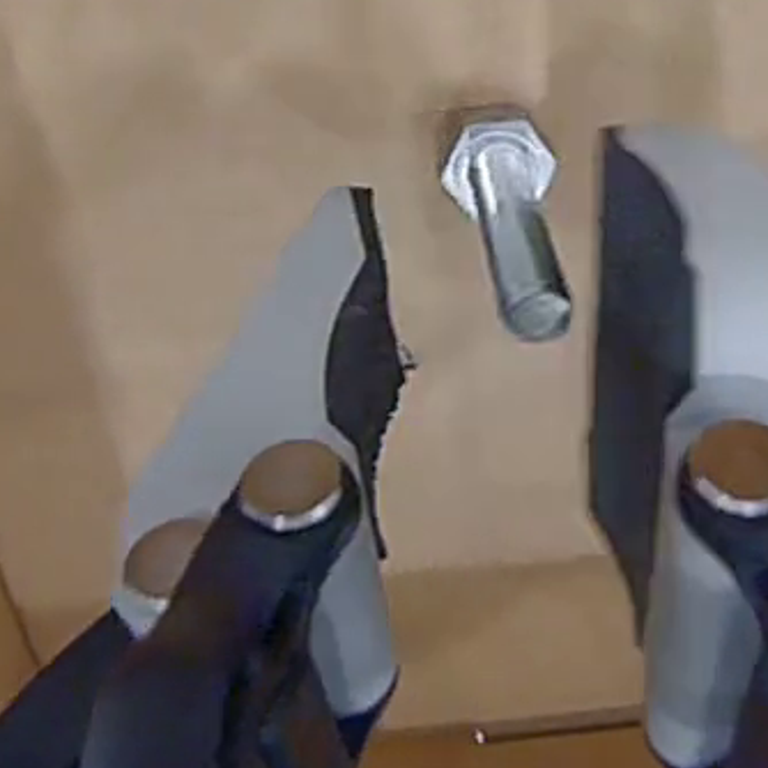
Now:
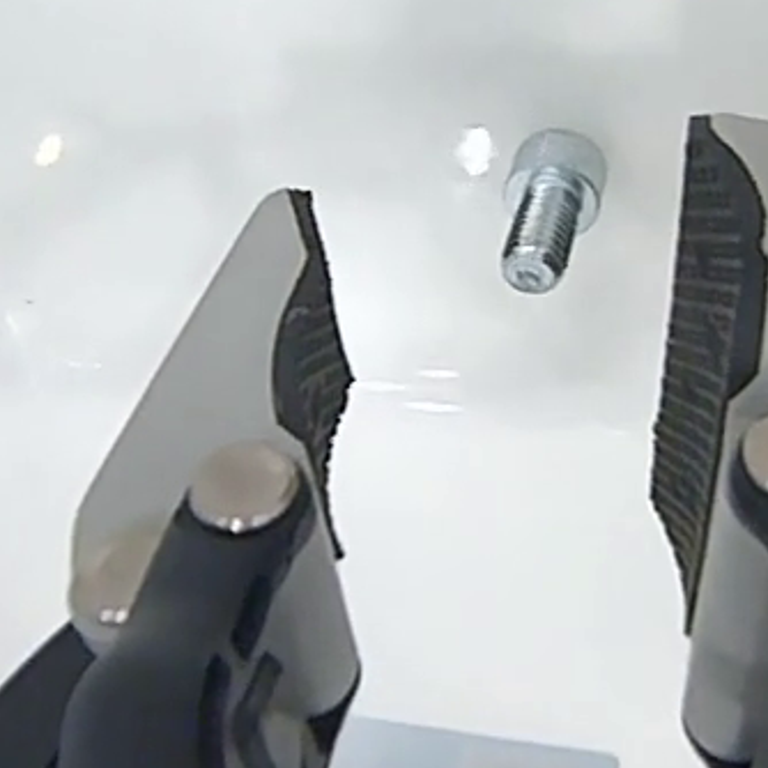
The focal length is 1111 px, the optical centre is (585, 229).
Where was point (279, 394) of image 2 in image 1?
on the gripper
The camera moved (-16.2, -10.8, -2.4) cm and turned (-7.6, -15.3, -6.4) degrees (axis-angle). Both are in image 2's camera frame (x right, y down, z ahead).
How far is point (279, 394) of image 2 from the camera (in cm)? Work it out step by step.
Same point in image 1: it moves with the camera, so can't triangulate
Estimated depth ≈ 9.8 cm
